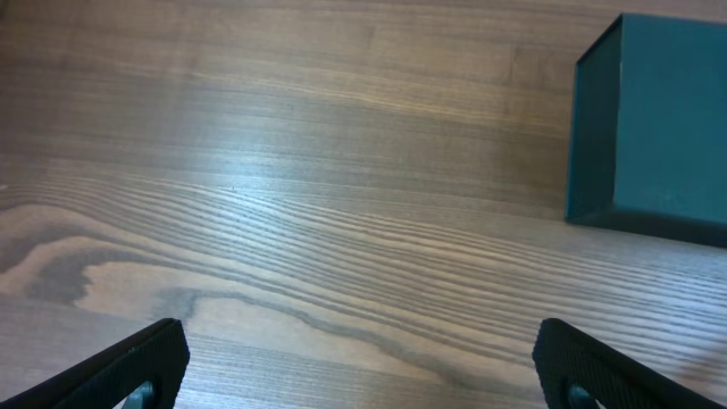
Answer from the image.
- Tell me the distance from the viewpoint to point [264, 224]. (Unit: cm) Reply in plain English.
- From where the picture was taken, point [264, 224] is about 39.0 cm away.
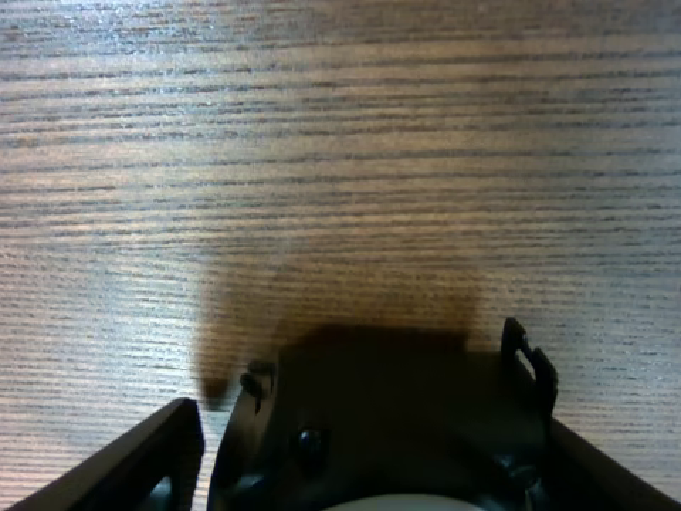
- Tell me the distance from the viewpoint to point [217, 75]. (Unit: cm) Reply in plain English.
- From where the picture was taken, point [217, 75] is about 7.4 cm away.
